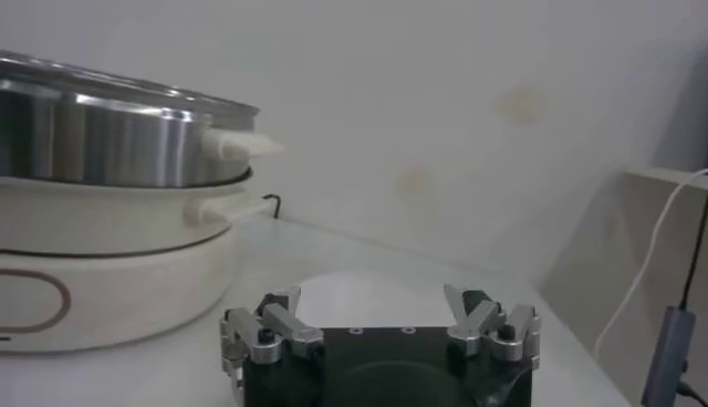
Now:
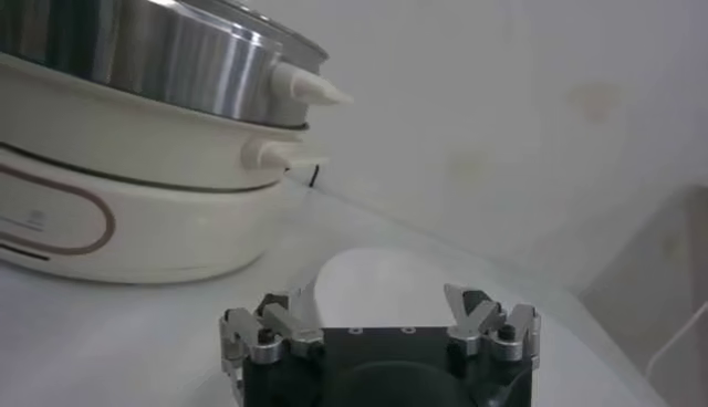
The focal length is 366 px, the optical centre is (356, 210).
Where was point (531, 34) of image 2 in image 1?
[460, 55]
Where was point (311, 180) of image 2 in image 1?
[275, 212]
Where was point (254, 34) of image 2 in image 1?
[184, 113]
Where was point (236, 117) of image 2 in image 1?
[178, 185]
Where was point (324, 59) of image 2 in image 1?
[257, 111]
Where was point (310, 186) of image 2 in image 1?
[275, 217]
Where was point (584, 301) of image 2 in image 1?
[543, 294]
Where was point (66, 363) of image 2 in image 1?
out of view
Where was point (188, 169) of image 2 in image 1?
[136, 238]
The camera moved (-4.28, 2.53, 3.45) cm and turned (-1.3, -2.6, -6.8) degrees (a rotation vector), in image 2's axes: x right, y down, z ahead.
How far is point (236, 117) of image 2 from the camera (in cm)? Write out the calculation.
Same point in image 1: (178, 185)
Lens distortion: small
Without the rotation = (178, 185) rotated by (1.3, 2.6, 6.8) degrees = (202, 158)
Parallax in y = 158 - 117 = 41 px
Pixels from centre = 158 - 210 = -52 px
Depth = (focal length × move down - pixels from centre × move ahead) / parallax = (366 × 2.53 - (-52) × 3.45) / 41 = (925.98 - (-179.4)) / 41 = 1105.38 / 41 = 27.0 cm
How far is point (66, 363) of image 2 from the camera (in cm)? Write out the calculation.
Same point in image 1: out of view, so can't triangulate
Estimated depth ≈ 21.4 cm
